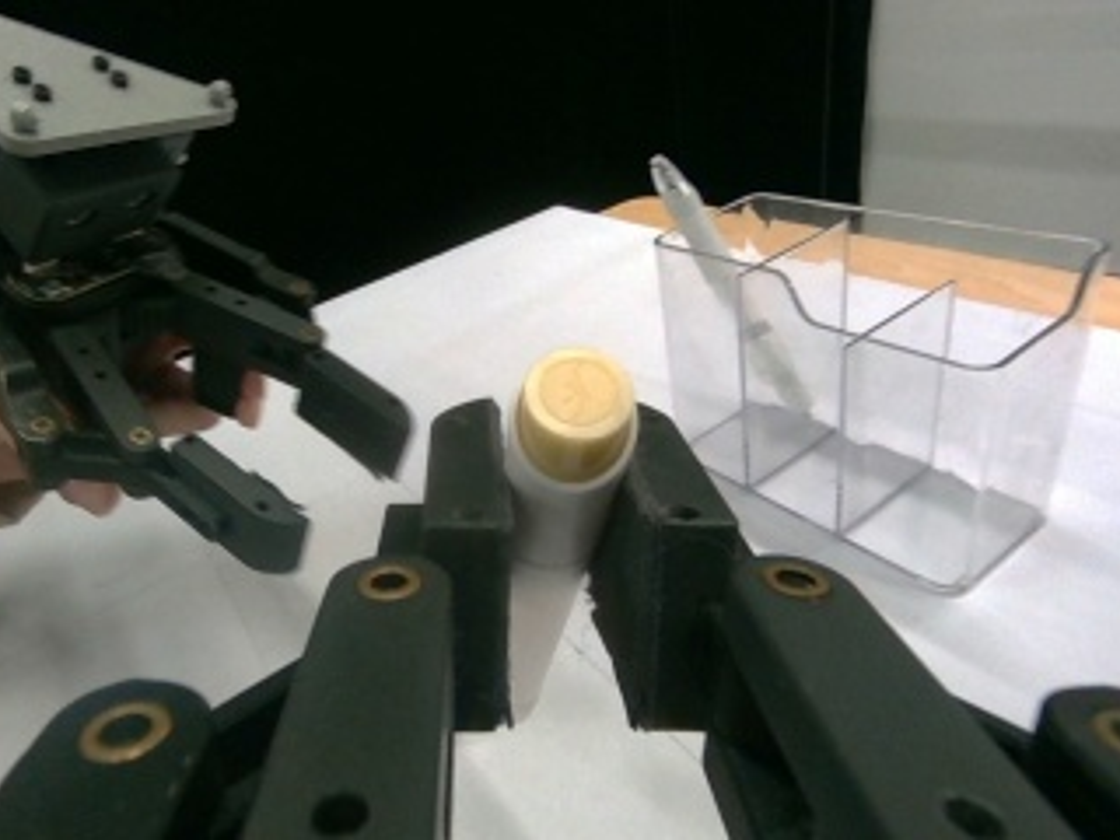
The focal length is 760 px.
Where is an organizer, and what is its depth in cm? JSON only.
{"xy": [880, 330], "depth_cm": 24.3}
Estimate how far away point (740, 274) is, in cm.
25.8
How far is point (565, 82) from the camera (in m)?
1.213
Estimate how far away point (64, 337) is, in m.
0.203
